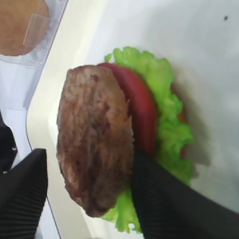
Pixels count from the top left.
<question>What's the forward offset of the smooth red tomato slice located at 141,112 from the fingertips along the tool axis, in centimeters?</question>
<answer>1.7 cm</answer>
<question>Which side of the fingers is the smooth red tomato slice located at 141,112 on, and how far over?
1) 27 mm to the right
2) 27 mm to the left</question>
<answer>1</answer>
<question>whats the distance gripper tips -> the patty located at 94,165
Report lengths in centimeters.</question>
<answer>0.5 cm</answer>
